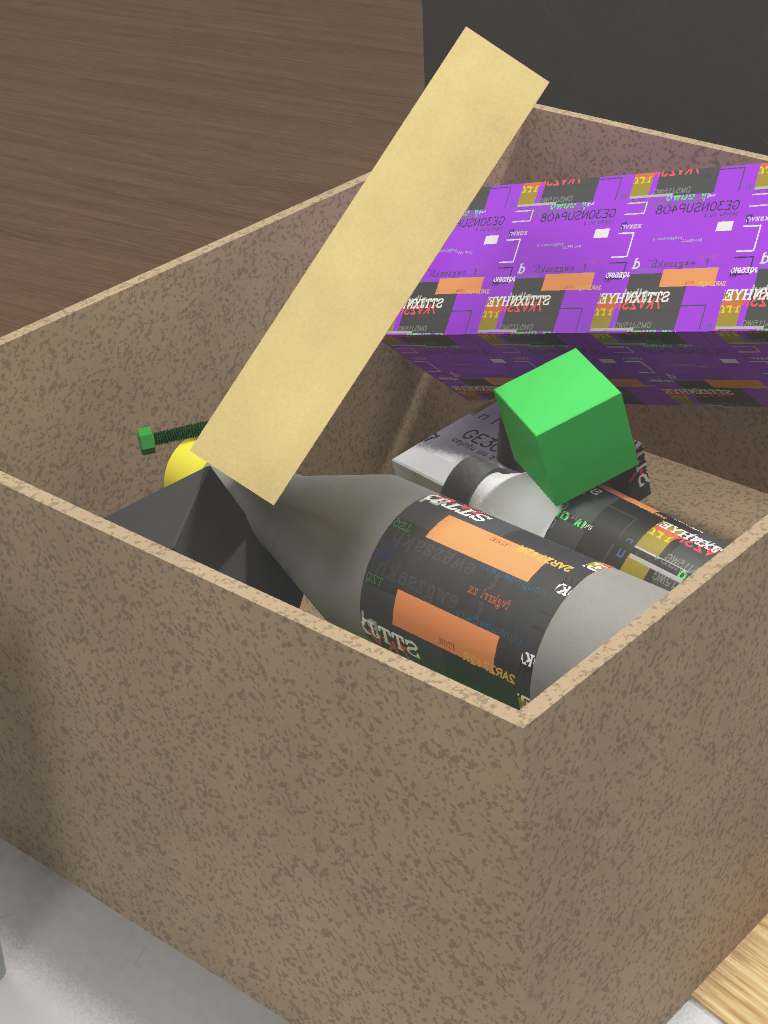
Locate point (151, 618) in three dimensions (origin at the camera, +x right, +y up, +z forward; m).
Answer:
(-0.072, -0.033, 0.578)

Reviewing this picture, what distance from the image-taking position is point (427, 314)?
806 mm

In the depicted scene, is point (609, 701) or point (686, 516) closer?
point (609, 701)

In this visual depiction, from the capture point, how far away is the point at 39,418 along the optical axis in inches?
28.41

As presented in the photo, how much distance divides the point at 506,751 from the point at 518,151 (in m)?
0.482

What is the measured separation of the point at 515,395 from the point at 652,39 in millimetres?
560

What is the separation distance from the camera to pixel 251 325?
0.799 m

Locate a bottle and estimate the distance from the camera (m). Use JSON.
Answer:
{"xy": [438, 578], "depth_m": 0.638}

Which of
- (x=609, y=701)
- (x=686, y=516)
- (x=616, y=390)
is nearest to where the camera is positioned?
(x=609, y=701)

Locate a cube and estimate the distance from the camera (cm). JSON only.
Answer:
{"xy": [567, 426], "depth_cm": 68.9}

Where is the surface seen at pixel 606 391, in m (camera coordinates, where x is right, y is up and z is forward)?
(0.083, 0.045, 0.693)

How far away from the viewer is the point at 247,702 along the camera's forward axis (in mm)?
562

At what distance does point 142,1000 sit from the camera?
0.638 m

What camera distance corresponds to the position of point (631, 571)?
0.689 m

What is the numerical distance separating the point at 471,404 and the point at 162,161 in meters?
2.594

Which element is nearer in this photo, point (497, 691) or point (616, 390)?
point (497, 691)

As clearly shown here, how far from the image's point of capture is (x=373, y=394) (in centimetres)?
88.0

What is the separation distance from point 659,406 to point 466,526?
12.02 inches

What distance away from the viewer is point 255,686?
0.556 metres
